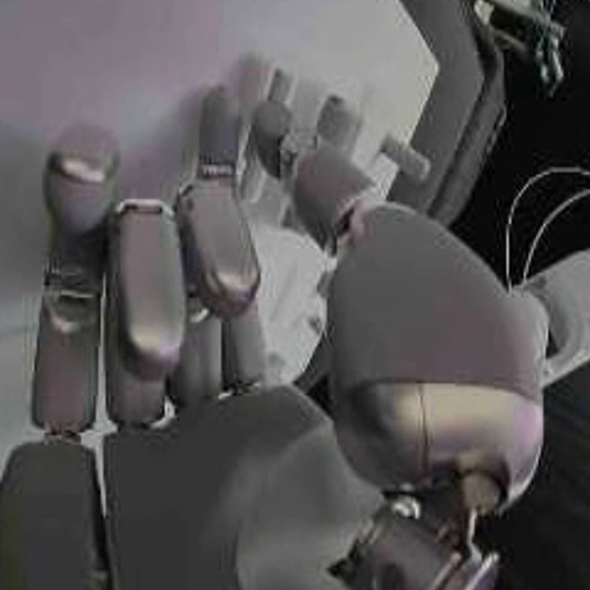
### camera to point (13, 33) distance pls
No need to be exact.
Estimated at 5 centimetres.

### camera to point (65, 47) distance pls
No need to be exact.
Estimated at 7 centimetres.

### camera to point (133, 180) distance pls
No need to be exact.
Estimated at 11 centimetres.

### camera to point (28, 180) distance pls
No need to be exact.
Estimated at 8 centimetres.

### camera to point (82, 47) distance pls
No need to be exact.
Estimated at 7 centimetres.

